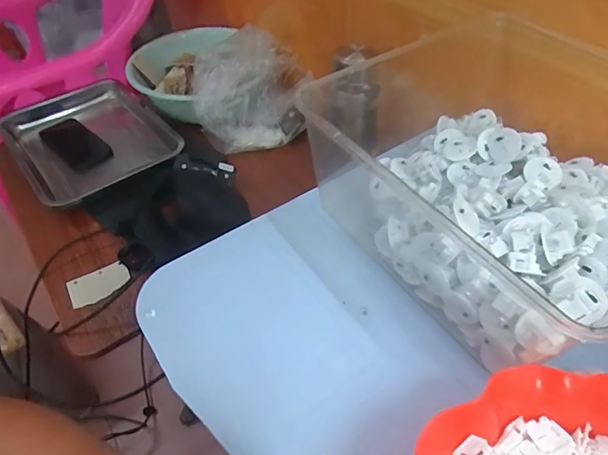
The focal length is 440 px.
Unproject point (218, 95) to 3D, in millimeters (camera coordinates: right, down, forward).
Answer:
(-152, -235, 784)

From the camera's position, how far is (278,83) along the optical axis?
2.873 feet

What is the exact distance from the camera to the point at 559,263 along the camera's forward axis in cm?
33.1

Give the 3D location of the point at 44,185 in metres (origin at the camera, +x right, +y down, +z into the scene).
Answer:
(-0.471, -0.076, 0.801)

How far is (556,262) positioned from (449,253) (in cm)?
7.6

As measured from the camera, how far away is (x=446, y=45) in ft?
1.82

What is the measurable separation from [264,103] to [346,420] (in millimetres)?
647

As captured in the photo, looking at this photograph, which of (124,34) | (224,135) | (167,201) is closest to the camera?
(167,201)

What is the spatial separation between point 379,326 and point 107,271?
0.45 m

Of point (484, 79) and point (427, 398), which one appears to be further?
point (484, 79)

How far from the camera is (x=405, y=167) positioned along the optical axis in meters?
0.46

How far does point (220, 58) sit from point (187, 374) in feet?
2.03

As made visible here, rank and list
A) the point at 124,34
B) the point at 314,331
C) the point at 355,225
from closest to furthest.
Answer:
the point at 314,331 → the point at 355,225 → the point at 124,34

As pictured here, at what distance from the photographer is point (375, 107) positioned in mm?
676

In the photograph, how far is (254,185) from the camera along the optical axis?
2.612 ft

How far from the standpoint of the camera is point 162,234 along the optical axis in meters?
0.61

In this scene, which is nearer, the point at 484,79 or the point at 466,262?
the point at 466,262

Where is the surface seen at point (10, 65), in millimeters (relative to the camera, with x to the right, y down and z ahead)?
(-757, -418, 1138)

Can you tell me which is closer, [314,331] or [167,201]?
[314,331]

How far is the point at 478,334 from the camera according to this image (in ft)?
1.13

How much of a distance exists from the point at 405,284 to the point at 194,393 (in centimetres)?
21.3

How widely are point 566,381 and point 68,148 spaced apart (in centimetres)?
91.8

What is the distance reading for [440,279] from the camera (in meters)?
0.36
